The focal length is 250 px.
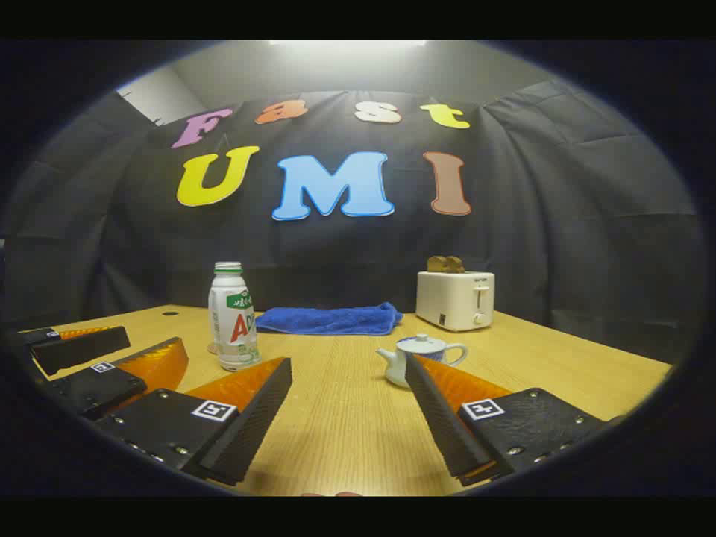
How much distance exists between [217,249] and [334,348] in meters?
0.569

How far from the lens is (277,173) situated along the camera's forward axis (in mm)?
718

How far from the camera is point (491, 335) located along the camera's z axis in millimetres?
447

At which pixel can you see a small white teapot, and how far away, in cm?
(396, 369), 26.8 cm

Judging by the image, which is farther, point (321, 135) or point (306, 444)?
point (321, 135)

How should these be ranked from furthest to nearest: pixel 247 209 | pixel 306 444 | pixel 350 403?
pixel 247 209 > pixel 350 403 > pixel 306 444

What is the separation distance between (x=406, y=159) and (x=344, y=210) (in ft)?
0.953

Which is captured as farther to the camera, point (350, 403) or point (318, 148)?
point (318, 148)

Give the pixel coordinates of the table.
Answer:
[340, 417]

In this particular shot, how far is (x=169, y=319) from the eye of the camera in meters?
0.536

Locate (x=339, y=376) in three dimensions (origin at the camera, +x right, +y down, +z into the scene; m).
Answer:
(-0.021, 0.161, 0.296)

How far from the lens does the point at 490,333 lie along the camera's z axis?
18.42 inches

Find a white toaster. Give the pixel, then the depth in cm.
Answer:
(455, 300), 49.2 cm

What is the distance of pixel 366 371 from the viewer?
0.316 metres

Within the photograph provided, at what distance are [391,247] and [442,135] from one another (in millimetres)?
538

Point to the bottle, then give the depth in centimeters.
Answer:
(233, 317), 28.8 centimeters

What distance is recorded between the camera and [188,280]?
72.0 centimetres

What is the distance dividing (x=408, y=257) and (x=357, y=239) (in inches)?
6.39

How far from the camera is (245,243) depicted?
713 millimetres

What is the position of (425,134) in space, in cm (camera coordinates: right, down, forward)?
(25.9, -55.1, 74.5)

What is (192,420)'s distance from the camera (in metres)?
0.053
